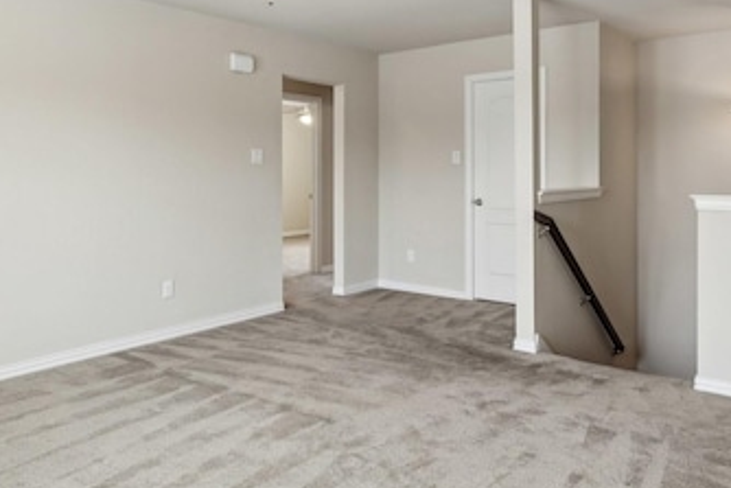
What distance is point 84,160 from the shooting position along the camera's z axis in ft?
13.1

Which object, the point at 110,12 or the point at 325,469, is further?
the point at 110,12

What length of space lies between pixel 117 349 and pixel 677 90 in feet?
16.6

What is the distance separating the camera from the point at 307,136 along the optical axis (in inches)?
439

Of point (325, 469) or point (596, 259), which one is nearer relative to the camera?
point (325, 469)

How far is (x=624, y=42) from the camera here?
228 inches

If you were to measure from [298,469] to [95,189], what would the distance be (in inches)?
92.0

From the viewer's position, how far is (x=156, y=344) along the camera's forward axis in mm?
4458

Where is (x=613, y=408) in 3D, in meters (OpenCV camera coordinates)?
(1.19, 0.78, 3.51)

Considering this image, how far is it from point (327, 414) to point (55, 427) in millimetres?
1267

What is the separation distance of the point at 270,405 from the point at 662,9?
3.95 meters

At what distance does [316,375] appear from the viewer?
3.90 m

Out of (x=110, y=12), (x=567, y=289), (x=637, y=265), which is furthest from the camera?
(x=637, y=265)

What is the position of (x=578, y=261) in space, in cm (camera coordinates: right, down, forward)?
(158, 10, 525)

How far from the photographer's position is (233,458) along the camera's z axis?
2.81m

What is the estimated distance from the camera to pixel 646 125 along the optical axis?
242 inches

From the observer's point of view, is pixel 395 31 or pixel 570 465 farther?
pixel 395 31

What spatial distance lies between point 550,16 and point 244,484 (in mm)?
4077

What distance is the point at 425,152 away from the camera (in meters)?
6.37

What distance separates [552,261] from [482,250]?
1429 mm

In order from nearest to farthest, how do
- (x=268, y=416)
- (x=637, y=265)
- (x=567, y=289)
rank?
1. (x=268, y=416)
2. (x=567, y=289)
3. (x=637, y=265)

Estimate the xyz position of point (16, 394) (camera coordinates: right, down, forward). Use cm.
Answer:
(-186, 80, 347)

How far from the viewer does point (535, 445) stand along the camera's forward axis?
9.96 ft
